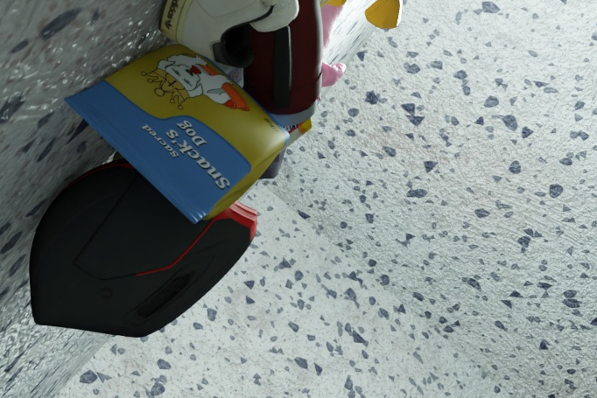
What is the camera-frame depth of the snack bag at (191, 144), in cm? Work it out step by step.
Edges: (123, 66), (249, 187)
Physical size across the line of sight ≈ 16.5 cm
Size in pixels = √((249 - 123)² + (187 - 66)²) = 175 px
Focal length ≈ 800 px
Depth = focal length × physical size / size in pixels = 800 × 16.5 / 175 = 75.4 cm
